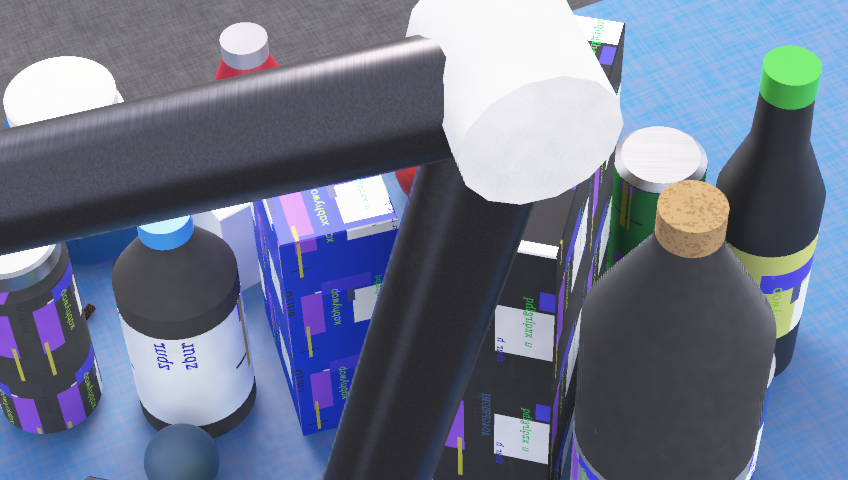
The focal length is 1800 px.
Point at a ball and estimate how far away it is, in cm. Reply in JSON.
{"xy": [181, 454], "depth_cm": 100.6}
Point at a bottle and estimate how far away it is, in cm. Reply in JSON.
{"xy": [185, 327], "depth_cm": 98.3}
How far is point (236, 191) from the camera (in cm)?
63.5
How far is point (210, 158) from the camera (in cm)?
62.7
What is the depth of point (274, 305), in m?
1.048
